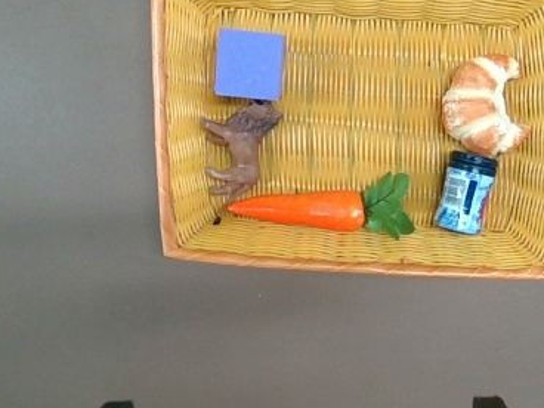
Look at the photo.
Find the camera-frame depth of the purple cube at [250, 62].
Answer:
538 mm.
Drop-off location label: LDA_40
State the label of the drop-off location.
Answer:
The drop-off location label is LDA_40.
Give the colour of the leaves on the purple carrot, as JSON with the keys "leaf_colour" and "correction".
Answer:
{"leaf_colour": "green", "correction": "The carrot is orange, not purple."}
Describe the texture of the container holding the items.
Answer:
woven, wicker-like
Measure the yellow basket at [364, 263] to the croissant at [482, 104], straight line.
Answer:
192 mm.
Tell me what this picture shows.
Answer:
A yellow woven basket on a grey surface holds a purple block, a brown toy animal, a carrot, a croissant and a small blue container with a dark lid.
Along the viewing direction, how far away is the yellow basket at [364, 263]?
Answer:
554 mm.
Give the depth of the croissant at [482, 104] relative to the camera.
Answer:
529 mm.
